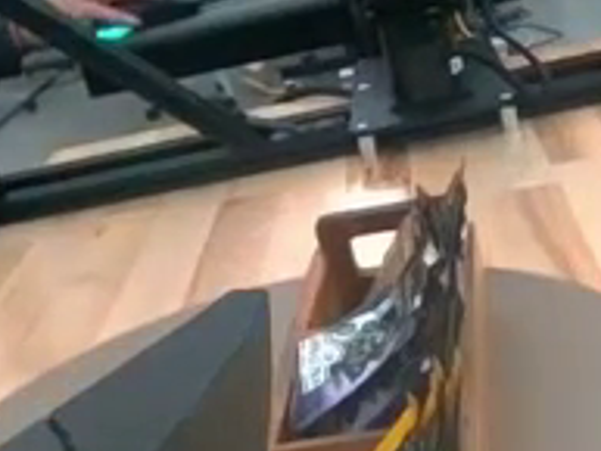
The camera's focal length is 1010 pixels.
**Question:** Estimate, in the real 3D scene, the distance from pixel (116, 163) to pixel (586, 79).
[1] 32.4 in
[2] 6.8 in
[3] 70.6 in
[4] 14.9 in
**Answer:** [4] 14.9 in

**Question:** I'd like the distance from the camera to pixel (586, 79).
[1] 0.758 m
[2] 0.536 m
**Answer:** [1] 0.758 m

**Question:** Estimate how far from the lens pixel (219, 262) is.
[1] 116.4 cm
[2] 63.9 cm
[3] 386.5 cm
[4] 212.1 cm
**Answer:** [2] 63.9 cm

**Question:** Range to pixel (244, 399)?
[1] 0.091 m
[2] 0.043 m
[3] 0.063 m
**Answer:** [1] 0.091 m

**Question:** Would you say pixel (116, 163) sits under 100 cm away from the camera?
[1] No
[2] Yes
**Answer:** [2] Yes

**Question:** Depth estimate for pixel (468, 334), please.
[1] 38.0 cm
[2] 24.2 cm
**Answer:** [1] 38.0 cm

